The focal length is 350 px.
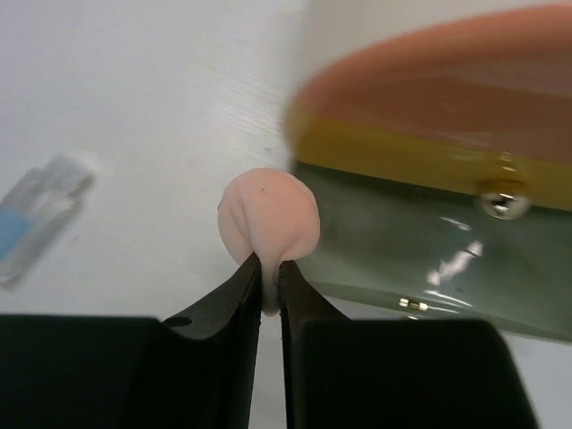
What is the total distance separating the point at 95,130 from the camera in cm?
30.7

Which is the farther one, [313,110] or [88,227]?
[88,227]

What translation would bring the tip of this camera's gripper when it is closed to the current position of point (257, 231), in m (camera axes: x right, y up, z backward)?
(-0.006, 0.012, 0.002)

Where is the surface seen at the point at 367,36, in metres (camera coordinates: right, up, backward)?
(0.073, 0.165, -0.312)

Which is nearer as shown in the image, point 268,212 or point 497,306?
point 268,212

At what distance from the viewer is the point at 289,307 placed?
87 millimetres

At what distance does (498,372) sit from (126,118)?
0.34 m

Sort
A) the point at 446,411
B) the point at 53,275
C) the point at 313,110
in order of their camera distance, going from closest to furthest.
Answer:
1. the point at 446,411
2. the point at 313,110
3. the point at 53,275

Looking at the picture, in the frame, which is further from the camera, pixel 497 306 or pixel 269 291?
pixel 497 306

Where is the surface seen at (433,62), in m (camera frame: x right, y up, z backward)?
(0.042, 0.045, -0.099)

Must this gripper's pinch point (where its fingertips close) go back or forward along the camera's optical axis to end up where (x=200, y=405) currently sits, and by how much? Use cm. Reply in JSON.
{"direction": "back", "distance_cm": 8.9}

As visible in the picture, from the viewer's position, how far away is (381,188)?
29.7cm

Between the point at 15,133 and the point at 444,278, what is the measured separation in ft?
1.31

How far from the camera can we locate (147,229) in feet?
1.00

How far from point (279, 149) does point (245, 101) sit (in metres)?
0.05

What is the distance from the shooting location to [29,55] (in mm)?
308

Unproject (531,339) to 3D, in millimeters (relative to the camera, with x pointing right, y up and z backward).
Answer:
(218, -106, -308)

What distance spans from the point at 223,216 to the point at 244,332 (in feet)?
0.21

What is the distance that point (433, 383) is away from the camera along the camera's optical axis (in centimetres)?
3.1

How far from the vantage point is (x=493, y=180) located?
172 millimetres

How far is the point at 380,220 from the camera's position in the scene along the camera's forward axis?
0.31 m

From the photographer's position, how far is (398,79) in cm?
10.7

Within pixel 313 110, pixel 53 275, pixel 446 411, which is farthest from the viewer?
pixel 53 275

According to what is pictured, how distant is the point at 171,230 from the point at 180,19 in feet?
0.62

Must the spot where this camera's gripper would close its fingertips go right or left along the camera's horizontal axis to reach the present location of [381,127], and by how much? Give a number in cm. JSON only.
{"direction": "right", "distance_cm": 4.5}

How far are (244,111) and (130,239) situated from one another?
0.493ft

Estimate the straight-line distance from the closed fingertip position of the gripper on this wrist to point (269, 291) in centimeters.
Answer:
1.4
